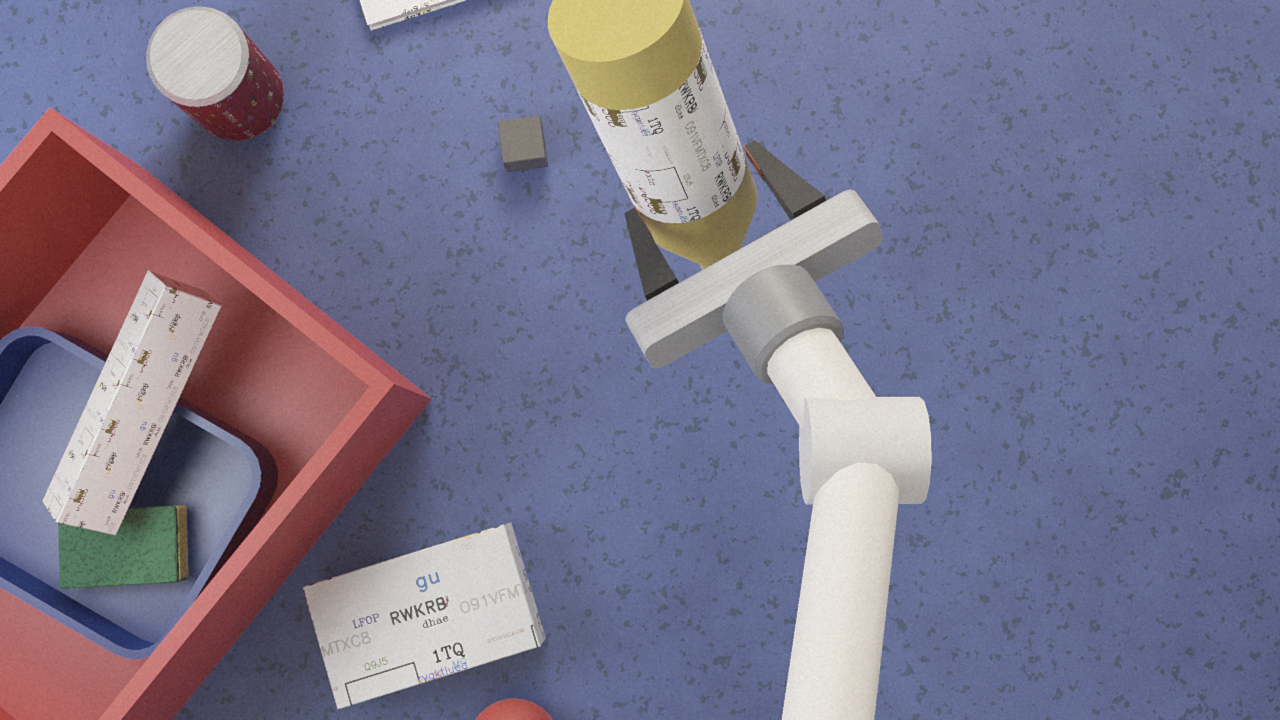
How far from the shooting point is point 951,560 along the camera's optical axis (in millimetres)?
1082

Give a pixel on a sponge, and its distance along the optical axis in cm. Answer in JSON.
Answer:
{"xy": [127, 552], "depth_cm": 104.6}

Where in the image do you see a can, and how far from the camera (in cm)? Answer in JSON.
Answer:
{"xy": [215, 73], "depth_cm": 100.2}

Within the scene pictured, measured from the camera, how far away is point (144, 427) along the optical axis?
1005 mm

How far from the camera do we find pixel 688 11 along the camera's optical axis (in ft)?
2.425

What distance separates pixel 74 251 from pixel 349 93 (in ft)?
0.809

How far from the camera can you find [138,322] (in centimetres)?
99.3

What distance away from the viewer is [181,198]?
3.622 feet

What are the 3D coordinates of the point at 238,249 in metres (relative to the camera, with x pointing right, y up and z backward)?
(-0.298, 0.082, -1.032)

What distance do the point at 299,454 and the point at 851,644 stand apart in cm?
56.1

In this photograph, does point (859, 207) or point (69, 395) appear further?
point (69, 395)

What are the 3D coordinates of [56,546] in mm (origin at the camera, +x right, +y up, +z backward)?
(-451, -144, -1075)

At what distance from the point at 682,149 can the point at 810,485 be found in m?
0.208

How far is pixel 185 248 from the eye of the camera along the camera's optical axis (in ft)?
3.605

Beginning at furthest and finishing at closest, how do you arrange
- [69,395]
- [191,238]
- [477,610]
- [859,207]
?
[69,395] > [477,610] > [191,238] > [859,207]

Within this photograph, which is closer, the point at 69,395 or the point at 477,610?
the point at 477,610

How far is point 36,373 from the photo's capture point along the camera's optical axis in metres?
1.087

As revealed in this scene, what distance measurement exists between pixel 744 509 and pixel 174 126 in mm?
545

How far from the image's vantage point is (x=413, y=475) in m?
1.087
